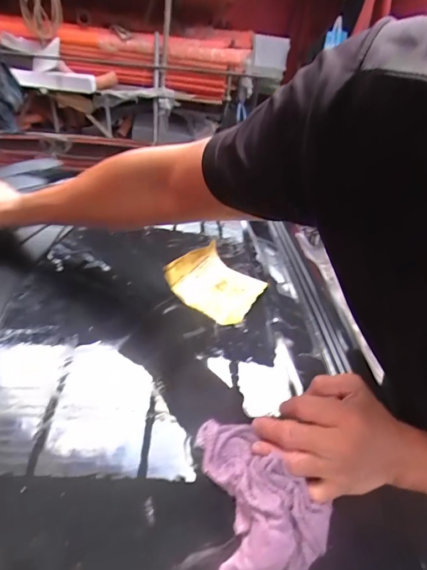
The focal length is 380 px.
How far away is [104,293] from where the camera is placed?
509 mm

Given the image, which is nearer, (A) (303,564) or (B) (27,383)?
(A) (303,564)

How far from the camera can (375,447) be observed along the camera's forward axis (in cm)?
33.8

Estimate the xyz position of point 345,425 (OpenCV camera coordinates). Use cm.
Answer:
(11.7, 12.4, 33.6)

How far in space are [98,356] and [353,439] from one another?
695mm

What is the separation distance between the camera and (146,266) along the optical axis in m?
0.57

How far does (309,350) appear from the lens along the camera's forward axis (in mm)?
492

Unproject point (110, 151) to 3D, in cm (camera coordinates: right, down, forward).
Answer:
(-45.7, -59.6, 169.1)

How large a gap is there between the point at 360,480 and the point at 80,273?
0.42 m

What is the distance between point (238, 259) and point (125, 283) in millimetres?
196

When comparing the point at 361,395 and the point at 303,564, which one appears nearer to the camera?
the point at 303,564

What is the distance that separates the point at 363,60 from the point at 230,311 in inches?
13.33

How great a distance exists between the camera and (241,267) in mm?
611

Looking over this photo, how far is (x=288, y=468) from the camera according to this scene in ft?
1.06

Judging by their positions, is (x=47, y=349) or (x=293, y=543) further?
(x=47, y=349)

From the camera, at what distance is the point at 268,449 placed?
0.34m

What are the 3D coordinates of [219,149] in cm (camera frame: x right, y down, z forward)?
(0.5, -12.3, 34.5)

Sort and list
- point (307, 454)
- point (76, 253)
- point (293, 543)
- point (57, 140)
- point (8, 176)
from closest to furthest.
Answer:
point (293, 543) < point (307, 454) < point (76, 253) < point (8, 176) < point (57, 140)

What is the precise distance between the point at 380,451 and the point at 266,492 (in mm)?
111

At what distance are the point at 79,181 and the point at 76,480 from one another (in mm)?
717

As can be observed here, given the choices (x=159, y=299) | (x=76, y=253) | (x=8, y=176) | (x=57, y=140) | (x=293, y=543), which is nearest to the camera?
(x=293, y=543)

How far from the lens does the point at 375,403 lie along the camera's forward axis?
0.36 metres

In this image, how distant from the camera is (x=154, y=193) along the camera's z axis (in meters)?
0.42
